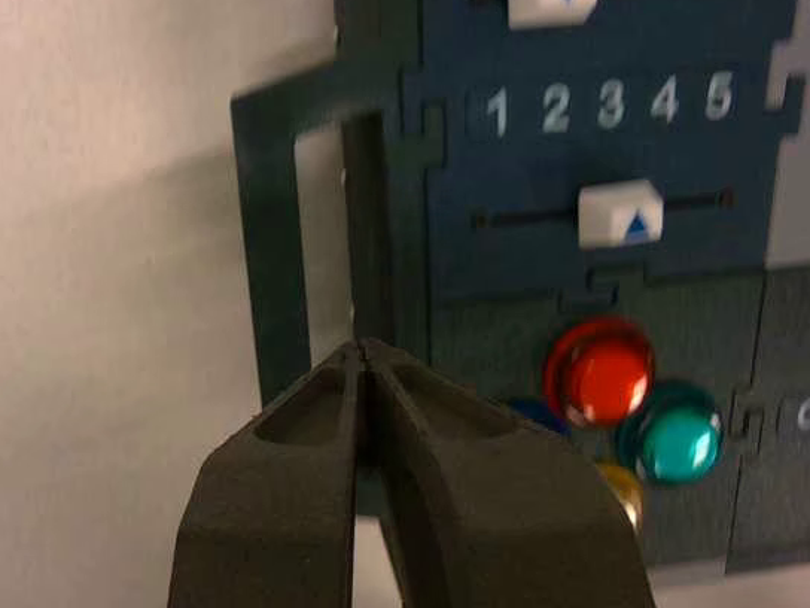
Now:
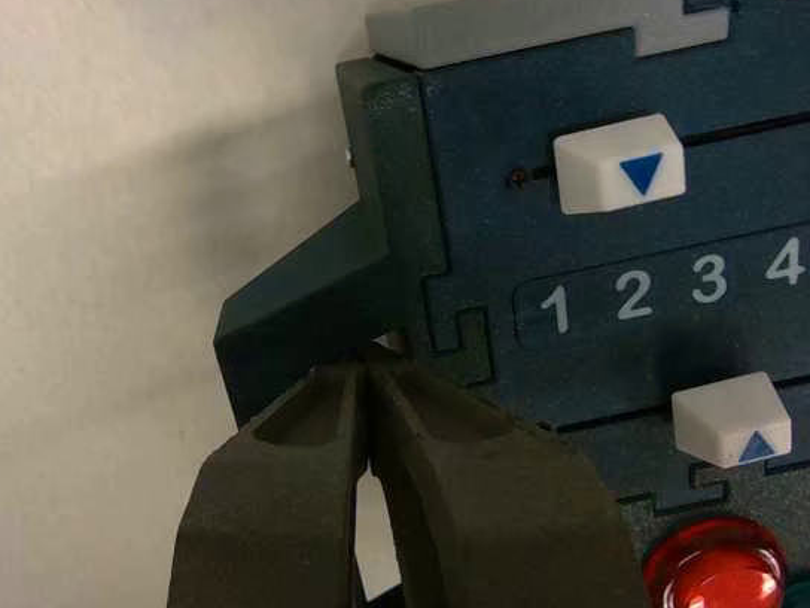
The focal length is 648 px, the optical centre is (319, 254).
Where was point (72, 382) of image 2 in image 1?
[63, 186]
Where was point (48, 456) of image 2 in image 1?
[34, 262]
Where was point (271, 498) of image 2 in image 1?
on the gripper
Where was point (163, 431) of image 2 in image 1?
[142, 240]
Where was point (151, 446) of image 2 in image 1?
[130, 255]
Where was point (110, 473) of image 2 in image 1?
[91, 281]
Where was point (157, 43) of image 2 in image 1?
out of view
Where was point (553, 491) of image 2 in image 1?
on the gripper
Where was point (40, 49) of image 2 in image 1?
out of view
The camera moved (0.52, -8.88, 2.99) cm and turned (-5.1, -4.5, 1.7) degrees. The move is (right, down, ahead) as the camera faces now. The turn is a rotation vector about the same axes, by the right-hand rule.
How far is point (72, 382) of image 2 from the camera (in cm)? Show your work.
Same point in image 1: (63, 186)
Lens distortion: small
Without the rotation = (63, 186) rotated by (5.1, 4.5, -1.7) degrees = (115, 136)
Parallax in y = 136 - 382 = -246 px
Pixels from centre = 136 - 254 = -118 px
Depth = (focal length * move down - pixels from centre * move ahead) / parallax = (648 * (-8.88) - (-118) * 2.99) / (-246) = (-5754.24 - (-352.82)) / (-246) = -5401.42 / (-246) = 22.0 cm
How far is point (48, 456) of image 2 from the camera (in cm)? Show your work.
Same point in image 1: (34, 262)
Lens distortion: small
Without the rotation = (34, 262) rotated by (5.1, 4.5, -1.7) degrees = (92, 212)
Parallax in y = 212 - 456 = -244 px
Pixels from centre = 212 - 254 = -42 px
Depth = (focal length * move down - pixels from centre * move ahead) / parallax = (648 * (-8.88) - (-42) * 2.99) / (-244) = (-5754.24 - (-125.58)) / (-244) = -5628.66 / (-244) = 23.1 cm
